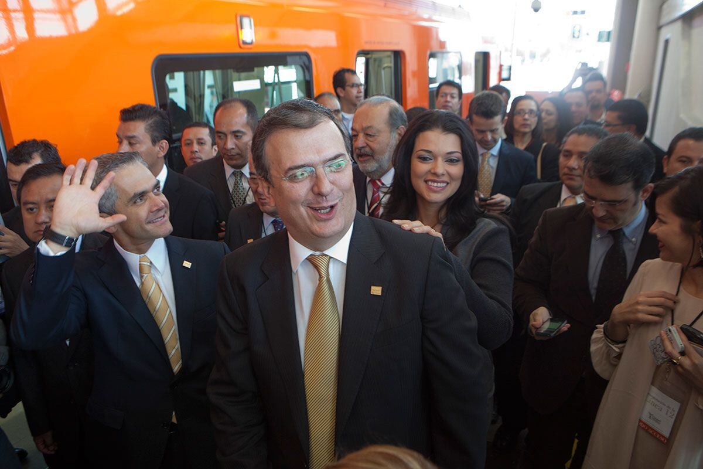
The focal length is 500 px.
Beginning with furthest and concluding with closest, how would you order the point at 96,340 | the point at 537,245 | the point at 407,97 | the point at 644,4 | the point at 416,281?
the point at 644,4
the point at 407,97
the point at 537,245
the point at 96,340
the point at 416,281

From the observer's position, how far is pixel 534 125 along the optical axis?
5043mm

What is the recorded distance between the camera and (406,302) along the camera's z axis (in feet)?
4.58

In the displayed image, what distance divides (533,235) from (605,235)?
23.5 inches

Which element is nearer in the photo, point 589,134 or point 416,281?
point 416,281

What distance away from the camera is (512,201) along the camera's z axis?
357 centimetres

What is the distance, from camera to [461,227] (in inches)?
79.7

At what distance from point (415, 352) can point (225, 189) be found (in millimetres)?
2711

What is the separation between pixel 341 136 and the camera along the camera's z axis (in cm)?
153

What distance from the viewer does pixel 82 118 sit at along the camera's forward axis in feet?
10.8

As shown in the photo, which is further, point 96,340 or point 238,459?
point 96,340

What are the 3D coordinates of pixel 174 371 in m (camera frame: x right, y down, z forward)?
(-0.74, 0.57, 2.08)

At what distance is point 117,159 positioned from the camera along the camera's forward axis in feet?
7.03

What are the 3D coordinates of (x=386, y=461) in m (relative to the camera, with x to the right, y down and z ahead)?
(0.06, 0.38, 0.83)

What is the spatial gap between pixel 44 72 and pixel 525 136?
418 cm

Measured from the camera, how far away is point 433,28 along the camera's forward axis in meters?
7.80

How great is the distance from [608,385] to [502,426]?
4.78 ft

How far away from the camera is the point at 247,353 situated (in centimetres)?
152

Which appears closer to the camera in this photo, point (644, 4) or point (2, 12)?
point (2, 12)

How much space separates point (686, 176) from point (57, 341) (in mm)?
2361

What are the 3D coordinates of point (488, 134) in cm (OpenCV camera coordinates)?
(111, -81, 403)

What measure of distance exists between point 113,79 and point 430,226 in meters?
2.54

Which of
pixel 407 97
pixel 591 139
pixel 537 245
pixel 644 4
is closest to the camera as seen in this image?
pixel 537 245
